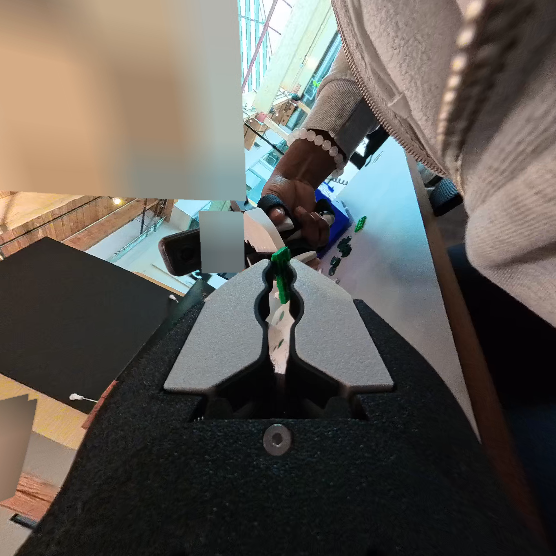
Out of point [397, 256] and point [140, 448], which one is the farther away? Point [397, 256].
Out of point [386, 358] and point [285, 173], which one is the farther away? Point [285, 173].
Out of point [550, 359] and point [422, 396], which one is the farther away? Point [550, 359].
Tell me how far into the scene point [26, 365] sits, measured from the camera. 17 inches.
